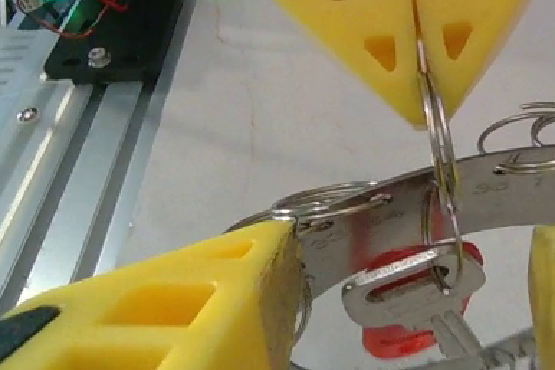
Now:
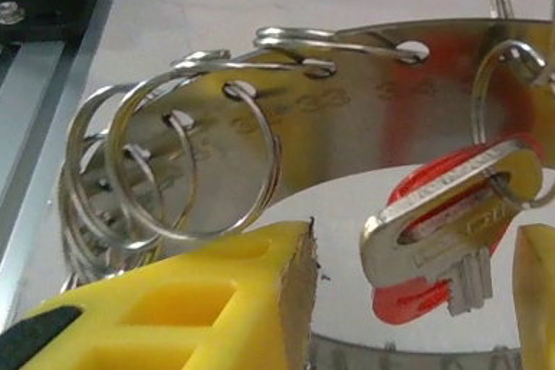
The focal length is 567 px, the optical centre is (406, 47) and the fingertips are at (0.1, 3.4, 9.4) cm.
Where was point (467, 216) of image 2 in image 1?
[422, 291]
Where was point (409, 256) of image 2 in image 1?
[381, 311]
